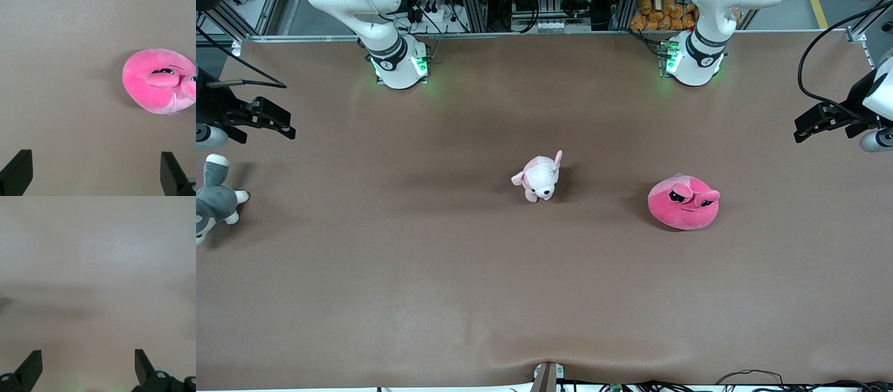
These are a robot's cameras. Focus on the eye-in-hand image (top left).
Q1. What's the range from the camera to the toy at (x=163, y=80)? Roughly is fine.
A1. Its depth is about 40 cm.

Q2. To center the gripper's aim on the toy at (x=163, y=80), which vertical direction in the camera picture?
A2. Shift up, then it points at the toy at (x=163, y=80).

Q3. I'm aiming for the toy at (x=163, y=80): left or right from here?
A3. Right.

